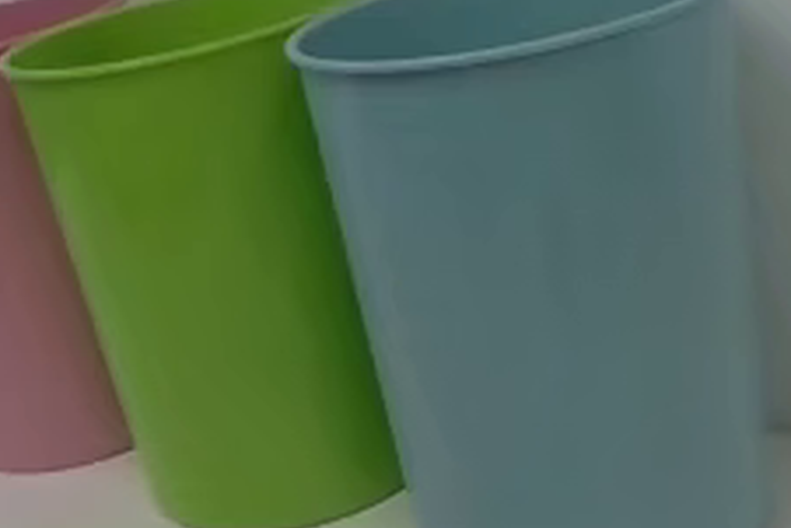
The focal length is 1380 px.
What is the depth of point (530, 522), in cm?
51.4
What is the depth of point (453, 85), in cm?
43.6
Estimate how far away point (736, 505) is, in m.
0.53
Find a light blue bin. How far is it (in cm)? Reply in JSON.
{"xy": [547, 229], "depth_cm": 45.8}
